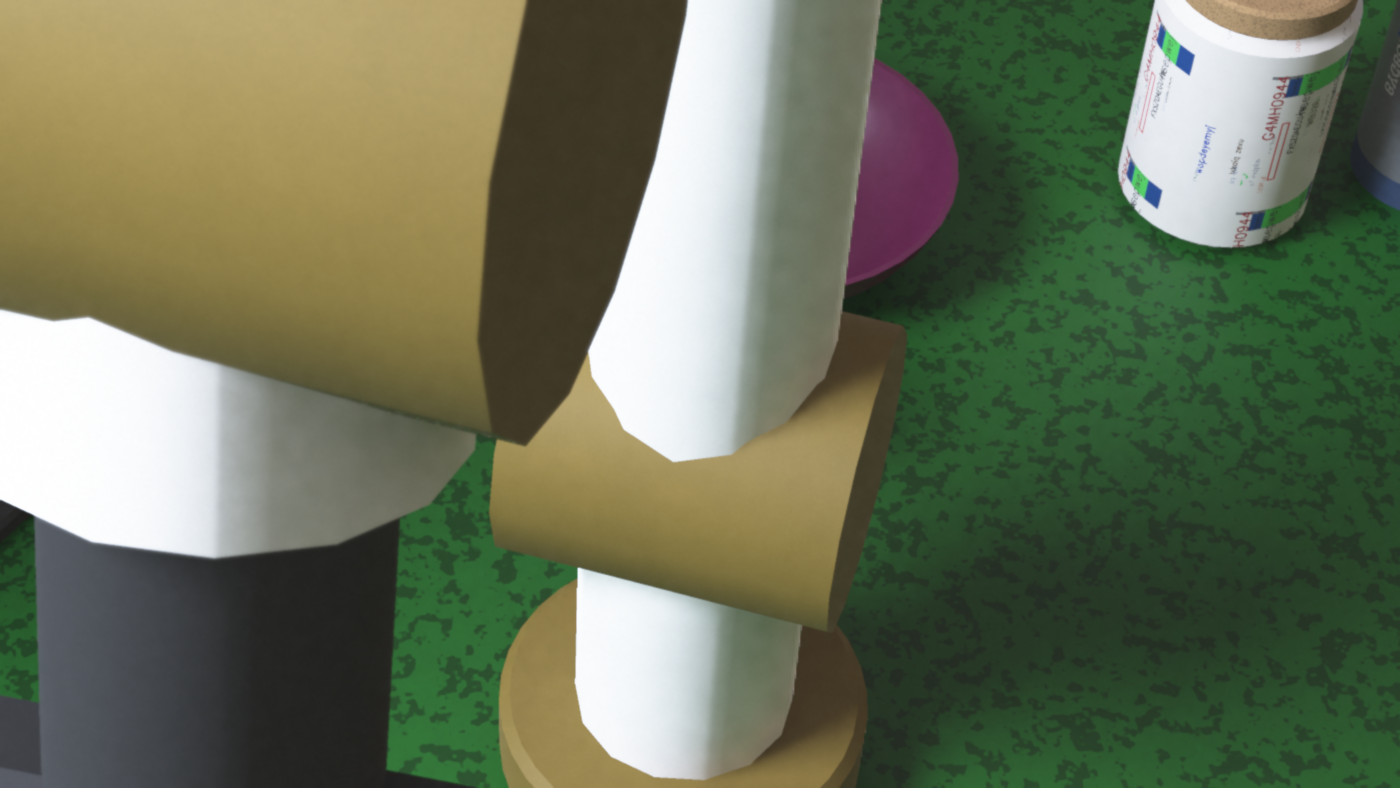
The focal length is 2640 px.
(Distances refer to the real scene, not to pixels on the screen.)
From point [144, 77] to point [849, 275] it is 0.859 m.
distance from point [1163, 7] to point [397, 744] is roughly 0.464 m
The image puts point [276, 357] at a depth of 0.361 m.
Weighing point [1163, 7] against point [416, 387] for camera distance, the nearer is point [416, 387].
